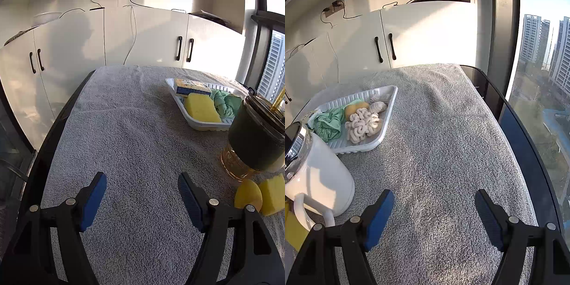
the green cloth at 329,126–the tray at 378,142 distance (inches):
5.5
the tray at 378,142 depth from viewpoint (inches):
7.6
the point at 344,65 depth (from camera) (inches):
20.7
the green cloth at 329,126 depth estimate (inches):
9.3
